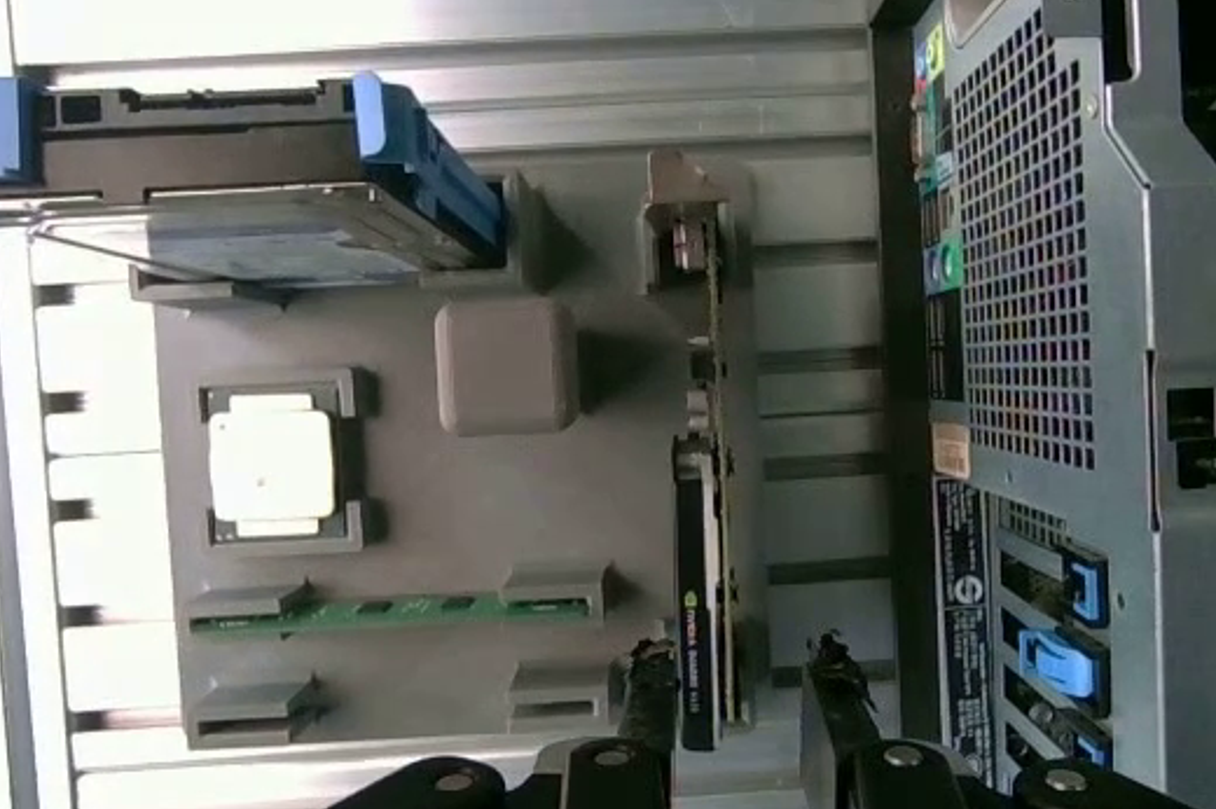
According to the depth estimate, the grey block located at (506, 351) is 198 mm from the camera.
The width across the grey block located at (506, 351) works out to 30 mm.
